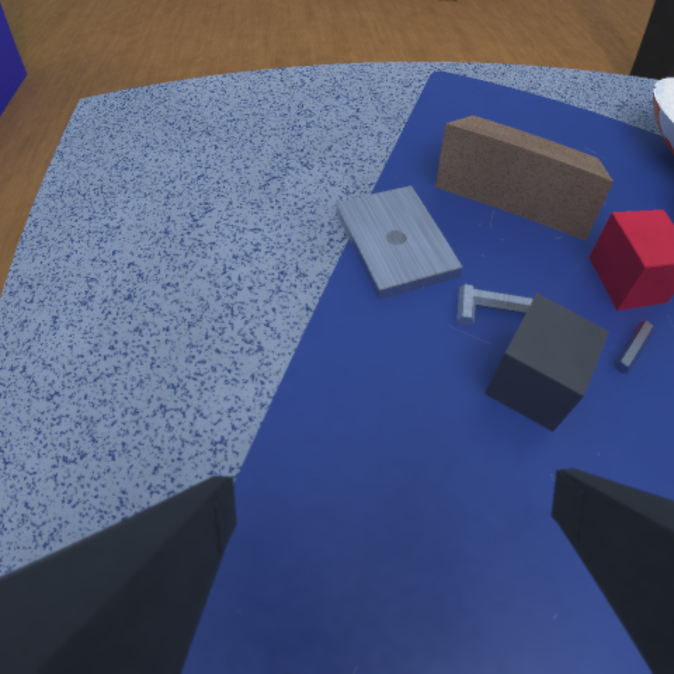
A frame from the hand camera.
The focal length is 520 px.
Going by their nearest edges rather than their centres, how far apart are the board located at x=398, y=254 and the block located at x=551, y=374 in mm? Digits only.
46
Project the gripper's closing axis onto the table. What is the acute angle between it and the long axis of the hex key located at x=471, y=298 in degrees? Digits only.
10
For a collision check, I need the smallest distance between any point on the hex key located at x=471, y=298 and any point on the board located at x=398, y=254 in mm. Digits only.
9
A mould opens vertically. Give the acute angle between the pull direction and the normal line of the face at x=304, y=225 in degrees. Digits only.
0
